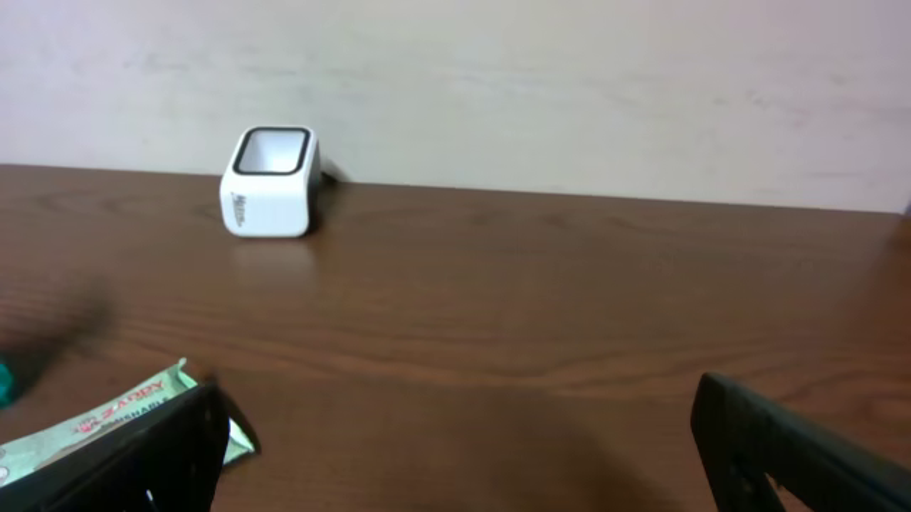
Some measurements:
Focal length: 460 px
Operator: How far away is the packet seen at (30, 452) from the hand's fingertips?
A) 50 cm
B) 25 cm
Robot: B
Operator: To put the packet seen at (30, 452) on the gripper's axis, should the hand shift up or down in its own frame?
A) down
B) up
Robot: A
